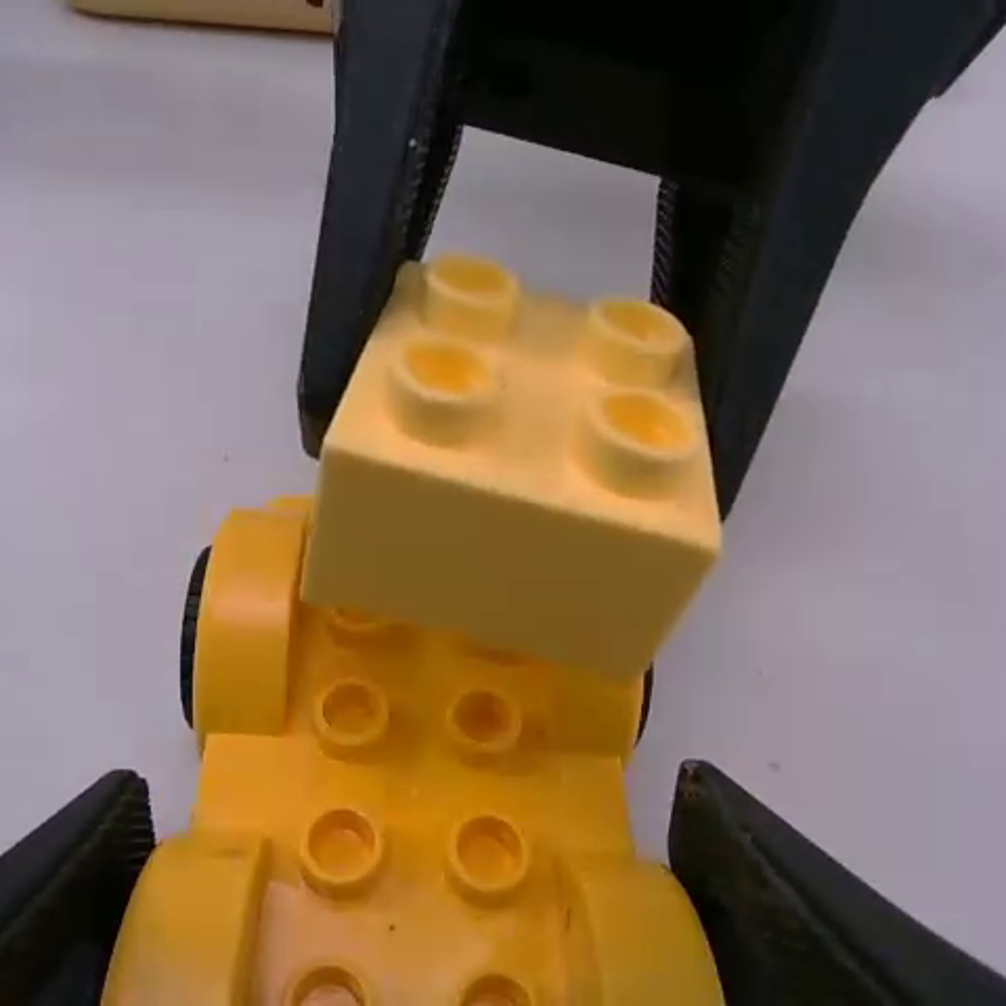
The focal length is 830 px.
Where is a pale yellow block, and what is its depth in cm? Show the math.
Pixel: (514, 491)
Edges: (334, 415), (717, 508)
Apparent span = √((717 - 334)² + (508 - 415)²) = 394 px
Physical span ≈ 3.3 cm
Distance from the camera = focal length × physical span / apparent span = 830 × 3.3 / 394 = 7.0 cm
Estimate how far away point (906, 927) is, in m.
0.059
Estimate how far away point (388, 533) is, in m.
0.072
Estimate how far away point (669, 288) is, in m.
0.109
